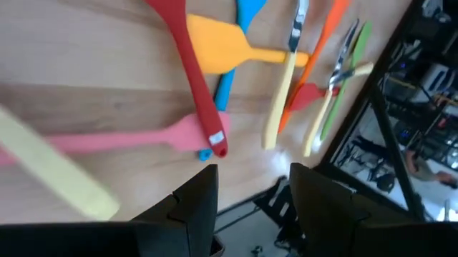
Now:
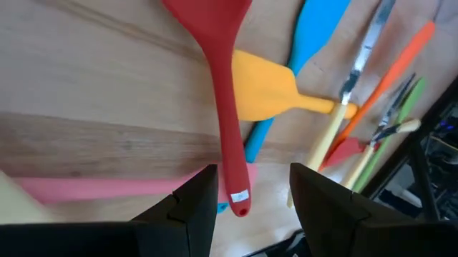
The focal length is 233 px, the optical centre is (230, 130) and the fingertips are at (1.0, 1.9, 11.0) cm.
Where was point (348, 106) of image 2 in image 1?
[297, 55]
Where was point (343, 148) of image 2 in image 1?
[302, 94]
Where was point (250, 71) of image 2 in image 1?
[204, 31]
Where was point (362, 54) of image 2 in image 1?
[301, 7]
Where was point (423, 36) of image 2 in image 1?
out of view
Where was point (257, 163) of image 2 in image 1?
[228, 114]
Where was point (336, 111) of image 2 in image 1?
[288, 61]
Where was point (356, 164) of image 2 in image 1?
[320, 109]
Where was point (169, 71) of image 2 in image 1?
[139, 39]
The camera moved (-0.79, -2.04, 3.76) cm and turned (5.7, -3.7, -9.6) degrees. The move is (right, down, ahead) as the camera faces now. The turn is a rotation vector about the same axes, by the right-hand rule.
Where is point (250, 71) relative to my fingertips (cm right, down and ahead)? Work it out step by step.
Match in image 1: (204, 31)
Lens distortion: small
Corrected for the turn = (204, 31) rotated by (-5.7, 3.7, 9.6) degrees = (234, 56)
Parallax in x = 234 - 250 = -16 px
Pixels from centre = 234 - 230 = 4 px
Depth = (focal length · move right - pixels from centre · move ahead) / parallax = (233 · (-0.79) - 4 · 3.76) / (-16) = (-184.07 - 15.04) / (-16) = -199.11 / (-16) = 12.4 cm
Right of the camera = (x - centre x) · depth / focal length = (250 - 230) · 12.4 / 233 = 1.1 cm
Down from the camera = (y - centre y) · depth / focal length = (71 - 130) · 12.4 / 233 = -3.1 cm
From the fingertips = (right, down, depth) - fingertips = (1.1, -3.1, 12.4) - (1.0, 1.9, 11.0) = (0.1, -5.0, 1.4) cm
Would closing now pinch that exact spot? no
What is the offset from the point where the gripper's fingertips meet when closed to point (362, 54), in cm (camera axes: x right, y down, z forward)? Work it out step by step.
Match in image 1: (301, 7)
Lens distortion: small
Corrected for the turn = (301, 7) rotated by (-5.7, 3.7, 9.6) degrees = (332, 47)
Parallax in x = 332 - 362 = -30 px
Pixels from centre = 332 - 230 = 102 px
Depth = (focal length · move right - pixels from centre · move ahead) / parallax = (233 · (-0.79) - 102 · 3.76) / (-30) = (-184.07 - 383.52) / (-30) = -567.59 / (-30) = 18.9 cm
Right of the camera ≈ 10.8 cm
Down from the camera ≈ -6.3 cm
From the fingertips = (right, down, depth) - fingertips = (10.8, -6.3, 18.9) - (1.0, 1.9, 11.0) = (9.8, -8.2, 7.9) cm
Would closing now pinch that exact spot? no
